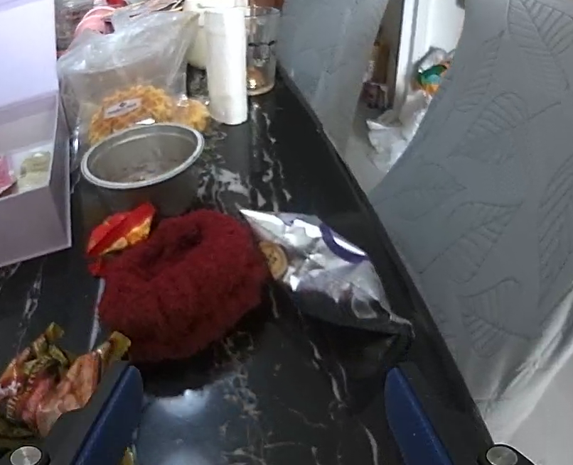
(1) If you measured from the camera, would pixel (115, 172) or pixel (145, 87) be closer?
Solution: pixel (115, 172)
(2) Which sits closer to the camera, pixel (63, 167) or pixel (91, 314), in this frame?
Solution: pixel (91, 314)
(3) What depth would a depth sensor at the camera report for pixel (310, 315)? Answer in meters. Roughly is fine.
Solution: 0.27 meters
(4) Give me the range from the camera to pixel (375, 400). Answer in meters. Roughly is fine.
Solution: 0.22 meters
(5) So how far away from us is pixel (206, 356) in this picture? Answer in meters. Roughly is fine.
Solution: 0.24 meters
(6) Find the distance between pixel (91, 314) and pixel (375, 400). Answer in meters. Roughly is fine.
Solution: 0.19 meters
